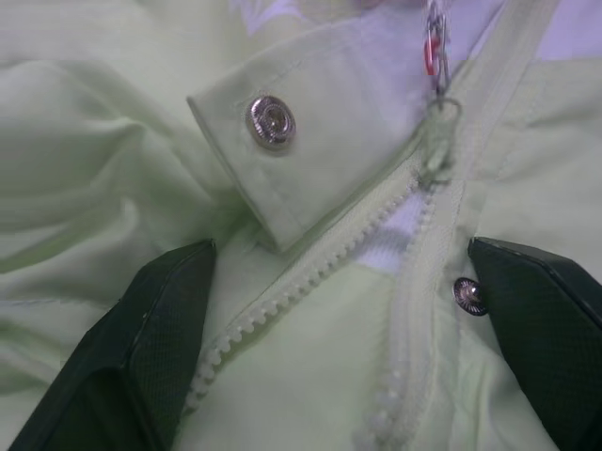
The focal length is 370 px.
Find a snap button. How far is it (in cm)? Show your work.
Pixel: (271, 120)
Edges: (258, 97), (284, 149)
Span in the image = √((284 − 258)² + (149 − 97)²) = 58 px
Real span ≈ 1.3 cm
Distance from the camera = focal length × real span / span in the image = 370 × 1.3 / 58 = 8.3 cm
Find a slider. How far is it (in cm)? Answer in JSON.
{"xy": [436, 104], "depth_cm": 11.6}
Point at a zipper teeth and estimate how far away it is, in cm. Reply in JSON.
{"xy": [310, 278], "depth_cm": 9.4}
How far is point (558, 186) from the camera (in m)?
0.11
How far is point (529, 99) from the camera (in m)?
0.12
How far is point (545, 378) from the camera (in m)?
0.07
